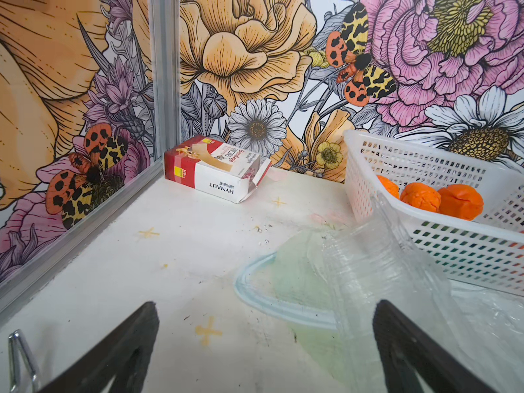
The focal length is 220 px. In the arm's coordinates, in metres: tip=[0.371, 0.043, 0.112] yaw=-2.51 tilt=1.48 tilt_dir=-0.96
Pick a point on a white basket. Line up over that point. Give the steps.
White basket: pixel (488, 255)
Going straight down, the gripper lands: below the image
Error right in the image ≈ 0.268 m
Error up in the image ≈ 0.122 m
Image right, in the arm's axes = (cos(yaw), sin(yaw)) = (cos(-2.51), sin(-2.51)) = (-0.807, -0.590)
Image up, in the arm's axes = (-sin(yaw), cos(yaw)) = (0.590, -0.807)
Move = error right × image right + error up × image up = 0.268 × (-0.807, -0.590) + 0.122 × (0.590, -0.807) = (-0.144, -0.257) m
New position = tip + move = (0.371, 0.043) + (-0.144, -0.257) = (0.227, -0.214) m
Distance to move = √((-0.144)² + (-0.257)²) = 0.295 m
Lined up already (within 0.02 m)? 0.295 ≥ 0.02, so no
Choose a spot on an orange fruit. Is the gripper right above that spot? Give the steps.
Orange fruit: pixel (420, 195)
Going straight down, the gripper lands: below the image
Error right in the image ≈ 0.261 m
Error up in the image ≈ 0.244 m
Image right, in the arm's axes = (cos(yaw), sin(yaw)) = (cos(-2.51), sin(-2.51)) = (-0.807, -0.590)
Image up, in the arm's axes = (-sin(yaw), cos(yaw)) = (0.590, -0.807)
Move = error right × image right + error up × image up = 0.261 × (-0.807, -0.590) + 0.244 × (0.590, -0.807) = (-0.067, -0.351) m
New position = tip + move = (0.371, 0.043) + (-0.067, -0.351) = (0.304, -0.308) m
Distance to move = √((-0.067)² + (-0.351)²) = 0.357 m
Lined up (within 0.02 m)? 0.357 ≥ 0.02, so no
